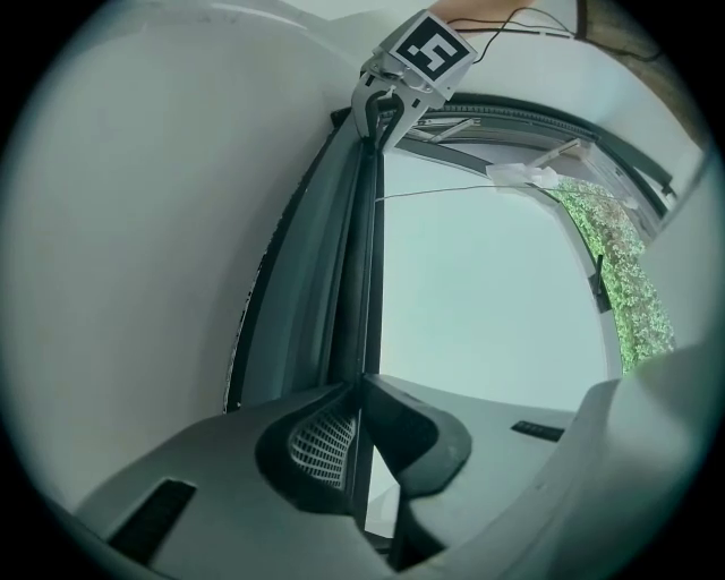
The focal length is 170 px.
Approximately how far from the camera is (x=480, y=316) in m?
0.239

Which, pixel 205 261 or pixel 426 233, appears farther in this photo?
pixel 426 233

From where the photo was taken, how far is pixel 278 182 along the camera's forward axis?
0.223m

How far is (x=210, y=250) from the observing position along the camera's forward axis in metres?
0.133

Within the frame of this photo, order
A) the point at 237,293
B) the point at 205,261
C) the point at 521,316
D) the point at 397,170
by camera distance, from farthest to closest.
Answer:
the point at 397,170 → the point at 521,316 → the point at 237,293 → the point at 205,261

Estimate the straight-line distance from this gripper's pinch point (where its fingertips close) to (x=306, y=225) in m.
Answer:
0.122

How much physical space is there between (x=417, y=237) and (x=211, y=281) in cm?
30.6

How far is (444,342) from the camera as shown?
0.720ft

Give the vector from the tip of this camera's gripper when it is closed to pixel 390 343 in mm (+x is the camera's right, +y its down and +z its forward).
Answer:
(27, 18, 105)

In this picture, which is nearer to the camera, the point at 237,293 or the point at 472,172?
the point at 237,293

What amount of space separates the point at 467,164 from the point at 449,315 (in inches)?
19.80

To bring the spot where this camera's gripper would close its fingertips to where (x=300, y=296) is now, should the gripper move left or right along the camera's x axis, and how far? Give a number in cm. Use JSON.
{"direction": "left", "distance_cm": 5.2}

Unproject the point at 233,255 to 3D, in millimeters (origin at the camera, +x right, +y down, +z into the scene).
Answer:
(-143, -38, 162)

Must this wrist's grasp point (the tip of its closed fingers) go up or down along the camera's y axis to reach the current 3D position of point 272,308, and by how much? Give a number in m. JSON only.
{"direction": "up", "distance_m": 0.040}

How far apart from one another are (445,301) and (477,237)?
0.182 meters

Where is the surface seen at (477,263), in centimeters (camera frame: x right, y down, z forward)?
(21.2, -4.8, 28.2)

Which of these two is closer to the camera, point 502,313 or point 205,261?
point 205,261

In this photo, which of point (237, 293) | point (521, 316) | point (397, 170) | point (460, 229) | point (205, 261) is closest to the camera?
point (205, 261)

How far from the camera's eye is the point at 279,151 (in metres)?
0.214

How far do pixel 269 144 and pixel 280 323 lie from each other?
0.266 metres

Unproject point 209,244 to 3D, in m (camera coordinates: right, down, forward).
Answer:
(-0.151, -0.044, 0.132)

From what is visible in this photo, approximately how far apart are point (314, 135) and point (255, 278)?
361 mm

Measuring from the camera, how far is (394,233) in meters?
0.293

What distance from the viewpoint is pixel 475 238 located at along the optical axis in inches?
12.11

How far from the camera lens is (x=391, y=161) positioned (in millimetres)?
407

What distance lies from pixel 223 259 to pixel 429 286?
27.2 centimetres

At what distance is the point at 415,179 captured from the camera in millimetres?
376
